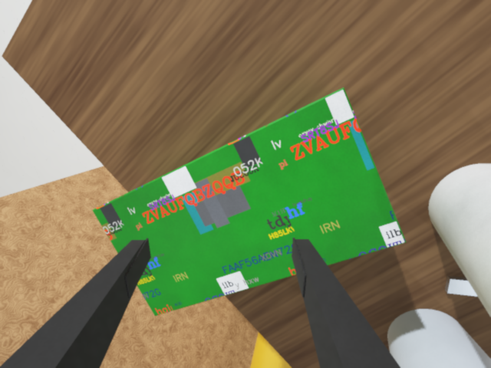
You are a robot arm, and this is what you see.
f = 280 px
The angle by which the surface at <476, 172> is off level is 83°.
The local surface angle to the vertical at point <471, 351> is 7°.
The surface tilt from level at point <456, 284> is 1°.
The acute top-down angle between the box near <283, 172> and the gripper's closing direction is 26°.
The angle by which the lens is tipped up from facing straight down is 20°.
